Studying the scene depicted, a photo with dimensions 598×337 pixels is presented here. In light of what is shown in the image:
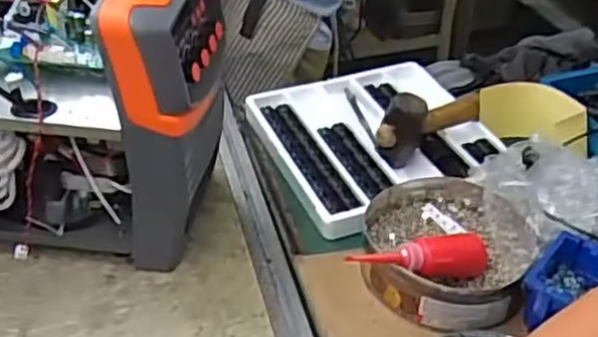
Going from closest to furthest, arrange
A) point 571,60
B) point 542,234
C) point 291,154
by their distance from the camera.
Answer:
1. point 542,234
2. point 291,154
3. point 571,60

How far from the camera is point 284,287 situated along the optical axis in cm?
87.1

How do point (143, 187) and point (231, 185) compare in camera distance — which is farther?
point (231, 185)

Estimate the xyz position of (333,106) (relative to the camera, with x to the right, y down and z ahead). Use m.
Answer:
(0.053, -0.096, 1.120)

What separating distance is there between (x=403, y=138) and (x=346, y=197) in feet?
0.41

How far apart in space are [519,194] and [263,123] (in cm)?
39.2

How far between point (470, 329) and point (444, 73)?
0.56 m

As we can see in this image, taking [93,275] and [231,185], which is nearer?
[93,275]

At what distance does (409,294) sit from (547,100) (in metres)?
0.44

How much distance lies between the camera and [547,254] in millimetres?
789

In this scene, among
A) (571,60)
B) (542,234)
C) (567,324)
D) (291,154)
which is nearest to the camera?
(567,324)

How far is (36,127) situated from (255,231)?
0.31 m

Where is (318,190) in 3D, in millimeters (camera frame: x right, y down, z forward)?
(24, 28, 931)

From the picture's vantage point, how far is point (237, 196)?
1.01 meters

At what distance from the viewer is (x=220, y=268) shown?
88.5cm

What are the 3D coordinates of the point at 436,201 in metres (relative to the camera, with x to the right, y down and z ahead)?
(0.177, 0.042, 0.935)

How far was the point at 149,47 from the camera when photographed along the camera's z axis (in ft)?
2.33

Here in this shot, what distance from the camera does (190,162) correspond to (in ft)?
2.70

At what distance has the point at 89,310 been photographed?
83.6 cm

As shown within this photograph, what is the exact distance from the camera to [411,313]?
0.79 m

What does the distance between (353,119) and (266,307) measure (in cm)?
36.9

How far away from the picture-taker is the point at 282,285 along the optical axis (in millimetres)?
874

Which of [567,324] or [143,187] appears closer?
[567,324]
